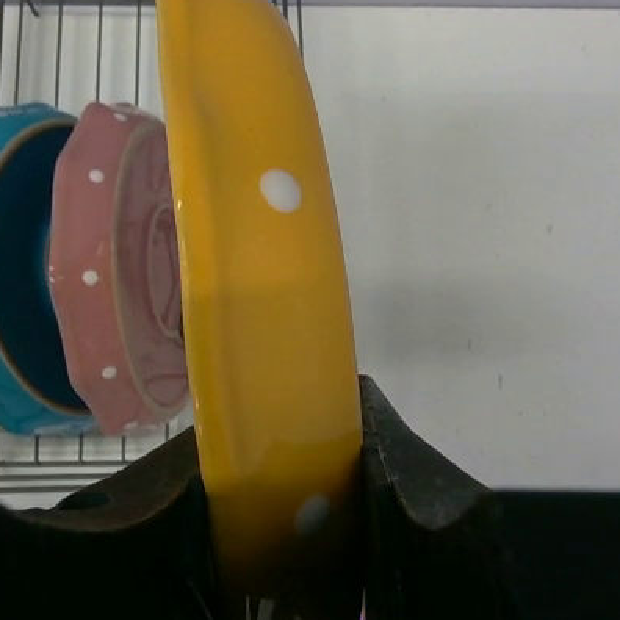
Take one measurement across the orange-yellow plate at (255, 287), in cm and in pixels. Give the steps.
Actual span ~ 2.3 cm
Opposite edges: (180, 270), (342, 253)
Span in the image = sqrt((342 - 180)**2 + (270 - 253)**2) = 163 px
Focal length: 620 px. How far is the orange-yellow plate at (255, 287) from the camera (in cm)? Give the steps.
Distance from the camera = focal length * actual span / span in the image = 620 * 2.3 / 163 = 8.7 cm
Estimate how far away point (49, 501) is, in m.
0.43
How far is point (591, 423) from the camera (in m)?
0.48
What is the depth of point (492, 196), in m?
0.51
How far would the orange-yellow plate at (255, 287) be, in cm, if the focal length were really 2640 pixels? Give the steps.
Distance from the camera = focal length * actual span / span in the image = 2640 * 2.3 / 163 = 37.3 cm
